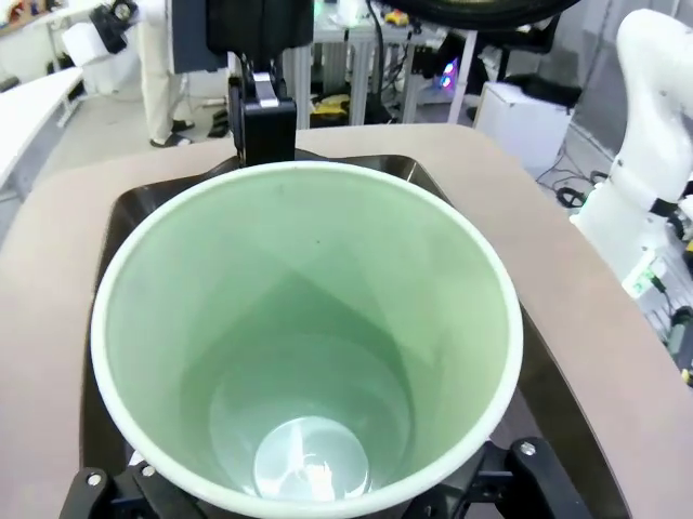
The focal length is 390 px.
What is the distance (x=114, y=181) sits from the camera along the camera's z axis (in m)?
0.373

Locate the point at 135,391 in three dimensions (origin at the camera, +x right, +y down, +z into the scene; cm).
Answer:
(-4.8, 3.0, 8.2)

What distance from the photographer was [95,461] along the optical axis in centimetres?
16.7

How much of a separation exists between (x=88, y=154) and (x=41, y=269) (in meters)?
2.360

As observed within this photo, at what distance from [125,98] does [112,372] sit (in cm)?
337.3

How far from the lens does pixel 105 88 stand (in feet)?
8.928

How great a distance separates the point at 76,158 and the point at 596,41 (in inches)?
156.19

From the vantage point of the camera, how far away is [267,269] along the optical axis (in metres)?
0.130

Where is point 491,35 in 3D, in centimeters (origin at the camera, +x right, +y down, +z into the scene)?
(87.6, -133.6, 185.9)

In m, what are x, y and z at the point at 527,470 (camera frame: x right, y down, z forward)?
(0.047, 0.050, 0.080)

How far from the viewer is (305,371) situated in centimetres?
16.1

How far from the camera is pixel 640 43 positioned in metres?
0.327

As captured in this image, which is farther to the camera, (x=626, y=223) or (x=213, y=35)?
(x=626, y=223)

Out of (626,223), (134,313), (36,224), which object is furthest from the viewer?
(626,223)

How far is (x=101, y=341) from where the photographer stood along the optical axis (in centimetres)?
7.4

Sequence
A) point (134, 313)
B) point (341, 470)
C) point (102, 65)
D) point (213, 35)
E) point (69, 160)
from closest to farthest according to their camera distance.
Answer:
1. point (134, 313)
2. point (341, 470)
3. point (213, 35)
4. point (69, 160)
5. point (102, 65)

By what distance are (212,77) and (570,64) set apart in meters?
3.052

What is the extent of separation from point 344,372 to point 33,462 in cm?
21.5

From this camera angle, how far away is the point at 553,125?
1.773 metres

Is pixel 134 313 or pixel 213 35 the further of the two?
pixel 213 35

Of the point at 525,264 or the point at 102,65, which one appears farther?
the point at 102,65

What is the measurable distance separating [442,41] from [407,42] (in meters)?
0.784

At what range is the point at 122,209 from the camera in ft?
1.009
